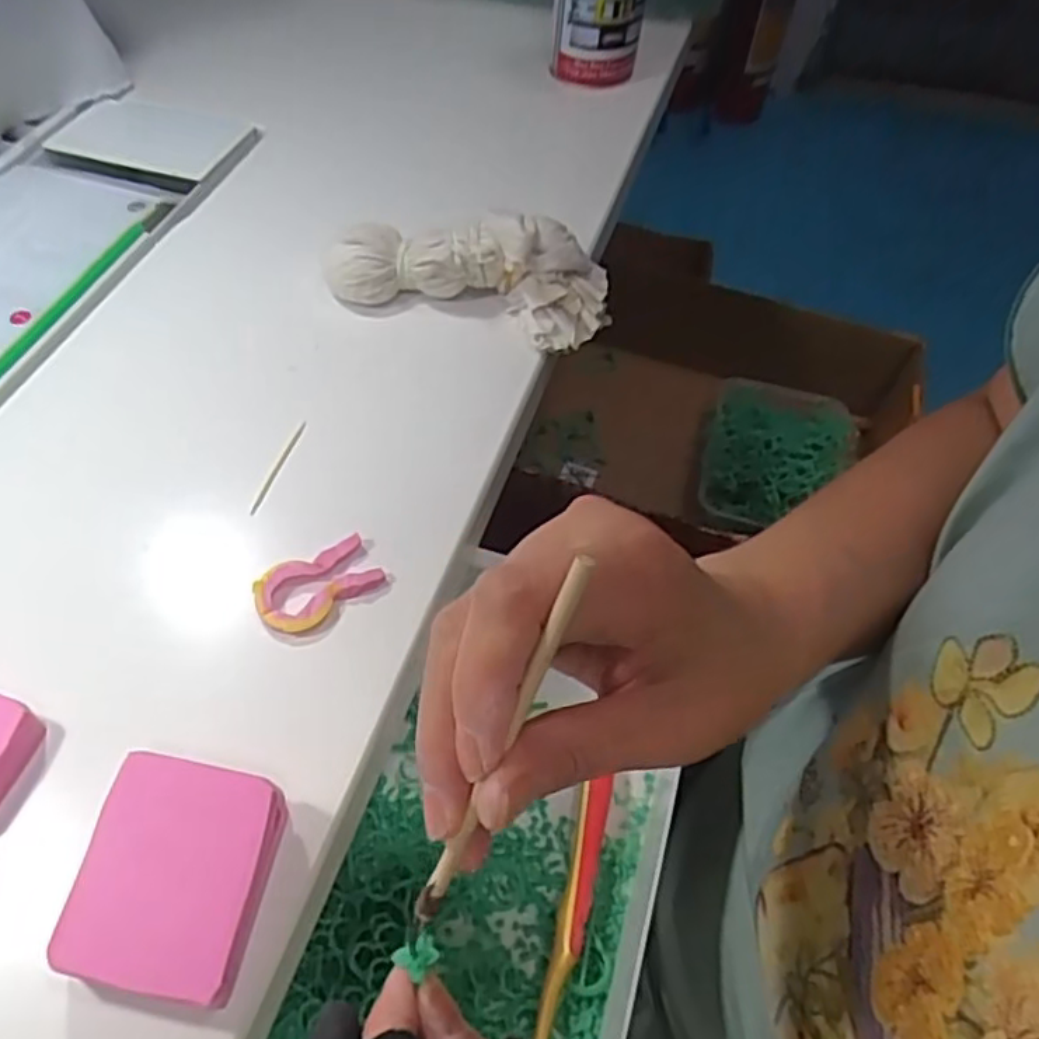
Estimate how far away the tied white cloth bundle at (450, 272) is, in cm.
45.5
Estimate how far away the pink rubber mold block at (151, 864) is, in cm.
28.3
